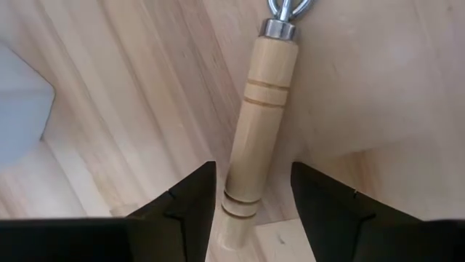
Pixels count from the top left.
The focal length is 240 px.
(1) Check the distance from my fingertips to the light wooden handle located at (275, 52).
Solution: I estimate 2.1 in.
